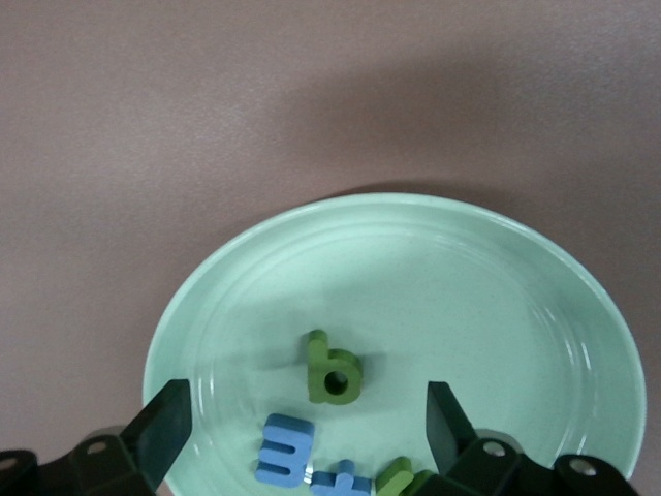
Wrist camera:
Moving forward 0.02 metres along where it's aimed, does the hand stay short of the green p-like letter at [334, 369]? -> No
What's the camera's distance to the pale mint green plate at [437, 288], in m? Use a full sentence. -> Measured from the camera, the pale mint green plate at [437, 288] is 0.166 metres away.
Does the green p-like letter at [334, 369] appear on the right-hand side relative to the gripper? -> Yes
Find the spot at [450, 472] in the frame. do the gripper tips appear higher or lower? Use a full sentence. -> The gripper tips are higher in the frame.
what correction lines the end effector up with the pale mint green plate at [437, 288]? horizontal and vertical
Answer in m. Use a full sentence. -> Aligning the claw with the pale mint green plate at [437, 288] in the gripper's own frame takes 0.053 metres to the right and 0.047 metres up.
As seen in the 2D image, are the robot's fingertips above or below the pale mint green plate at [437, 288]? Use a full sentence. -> In the 2D image, the robot's fingertips are below the pale mint green plate at [437, 288].
